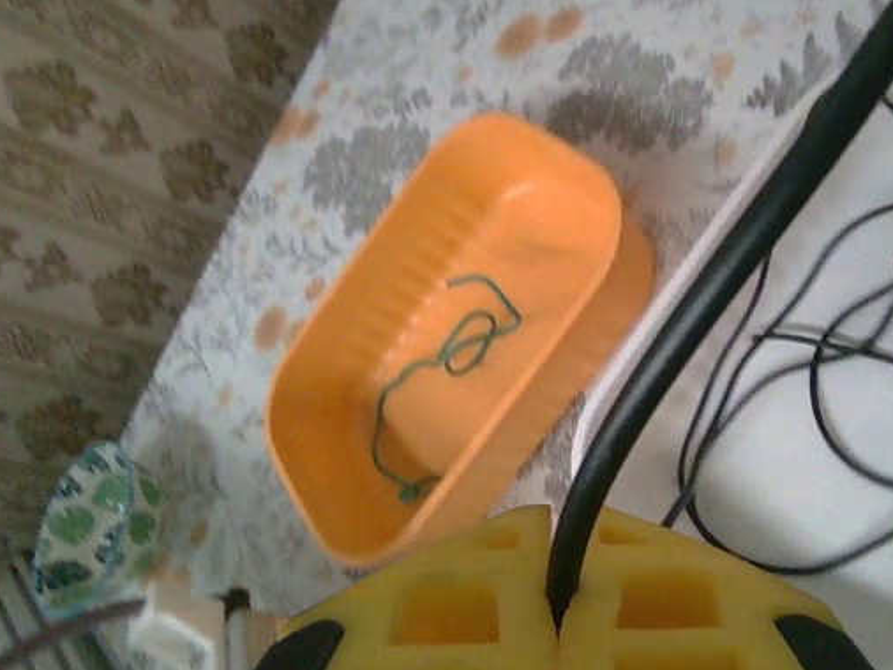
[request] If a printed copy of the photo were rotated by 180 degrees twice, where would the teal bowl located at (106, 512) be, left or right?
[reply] left
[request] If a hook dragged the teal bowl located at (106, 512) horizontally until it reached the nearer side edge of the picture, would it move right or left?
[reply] left
